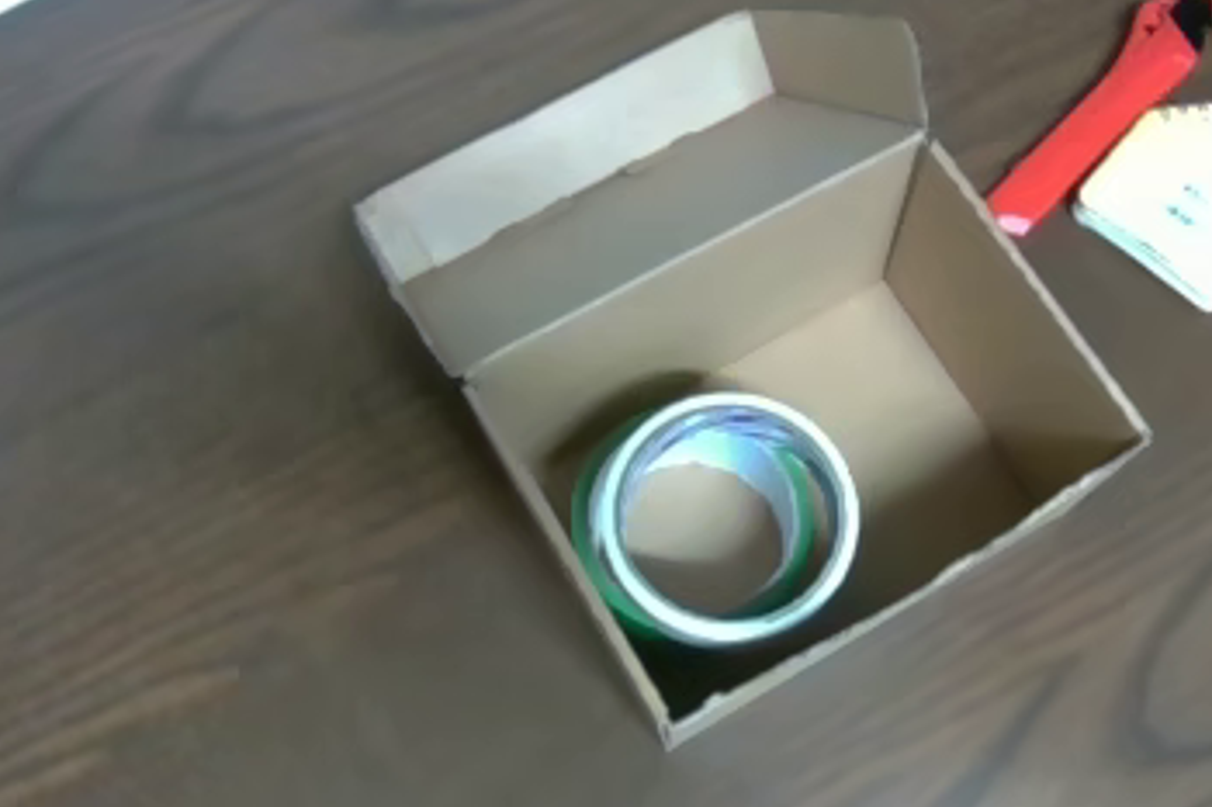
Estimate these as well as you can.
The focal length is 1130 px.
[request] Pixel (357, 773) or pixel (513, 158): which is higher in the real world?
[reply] Pixel (513, 158)
